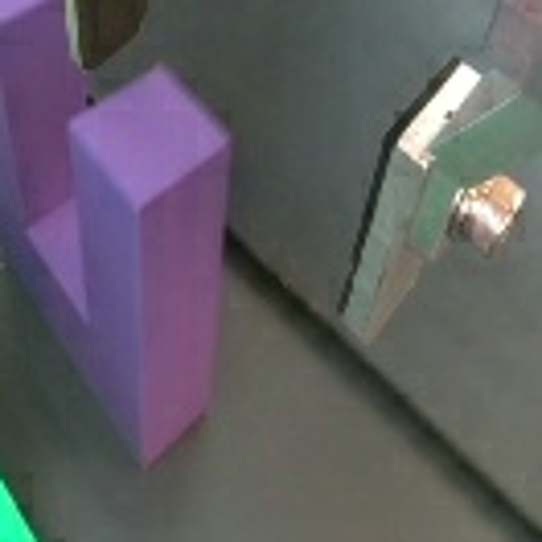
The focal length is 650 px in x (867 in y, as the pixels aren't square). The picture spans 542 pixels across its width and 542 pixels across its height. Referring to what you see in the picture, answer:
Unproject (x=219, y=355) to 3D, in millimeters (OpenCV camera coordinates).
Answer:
(-21, 25, 254)

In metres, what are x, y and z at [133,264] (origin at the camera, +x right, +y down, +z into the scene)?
(-0.036, -0.001, 0.163)

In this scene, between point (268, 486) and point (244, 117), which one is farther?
point (244, 117)

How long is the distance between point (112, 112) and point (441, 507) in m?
0.156

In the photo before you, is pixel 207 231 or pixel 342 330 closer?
pixel 207 231

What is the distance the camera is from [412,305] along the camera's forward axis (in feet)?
0.805

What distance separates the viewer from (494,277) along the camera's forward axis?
23.6 centimetres

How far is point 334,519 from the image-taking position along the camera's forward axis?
227 mm

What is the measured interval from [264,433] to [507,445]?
83mm

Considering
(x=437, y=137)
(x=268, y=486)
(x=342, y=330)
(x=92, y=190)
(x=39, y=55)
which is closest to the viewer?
(x=437, y=137)

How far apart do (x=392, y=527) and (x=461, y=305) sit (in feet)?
0.209

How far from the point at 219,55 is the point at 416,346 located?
124 mm

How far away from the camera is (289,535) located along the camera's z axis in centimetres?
22.2

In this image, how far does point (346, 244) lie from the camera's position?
255mm

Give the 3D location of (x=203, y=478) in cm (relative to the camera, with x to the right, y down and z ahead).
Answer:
(-2.4, 5.5, 22.7)

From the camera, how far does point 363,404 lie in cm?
25.3

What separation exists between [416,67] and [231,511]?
0.140 meters

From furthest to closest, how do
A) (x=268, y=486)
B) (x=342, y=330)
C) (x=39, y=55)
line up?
(x=342, y=330) → (x=268, y=486) → (x=39, y=55)

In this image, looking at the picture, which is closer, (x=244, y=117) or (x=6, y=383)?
(x=6, y=383)

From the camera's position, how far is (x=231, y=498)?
22.5 centimetres

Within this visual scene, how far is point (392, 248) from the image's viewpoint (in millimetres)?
126

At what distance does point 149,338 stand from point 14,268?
0.351 feet

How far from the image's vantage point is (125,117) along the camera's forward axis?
6.46 inches
